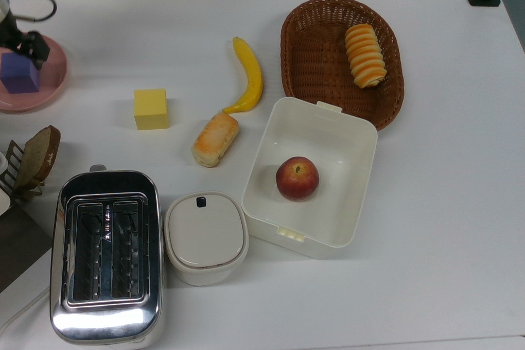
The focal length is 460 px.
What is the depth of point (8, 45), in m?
0.785
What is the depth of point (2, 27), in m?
0.727
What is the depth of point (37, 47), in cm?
78.6
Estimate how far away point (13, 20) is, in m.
0.750
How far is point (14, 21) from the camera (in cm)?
75.7
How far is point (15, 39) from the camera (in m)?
0.774
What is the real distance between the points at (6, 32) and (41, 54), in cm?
7.6
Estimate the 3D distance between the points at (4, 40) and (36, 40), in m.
0.051
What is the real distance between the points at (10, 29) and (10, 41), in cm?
4.1
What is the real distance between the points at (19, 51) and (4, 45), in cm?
2.7
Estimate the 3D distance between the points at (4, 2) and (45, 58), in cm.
13.9
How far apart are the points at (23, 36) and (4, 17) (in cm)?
5.2
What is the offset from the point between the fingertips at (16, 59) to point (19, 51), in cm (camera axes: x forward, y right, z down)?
-7.2, 3.6, 0.1
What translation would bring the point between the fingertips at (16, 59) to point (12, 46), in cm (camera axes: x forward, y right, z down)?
-8.3, 2.8, -0.4
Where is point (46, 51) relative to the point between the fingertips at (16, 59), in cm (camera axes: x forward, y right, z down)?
-4.8, 7.5, -0.4
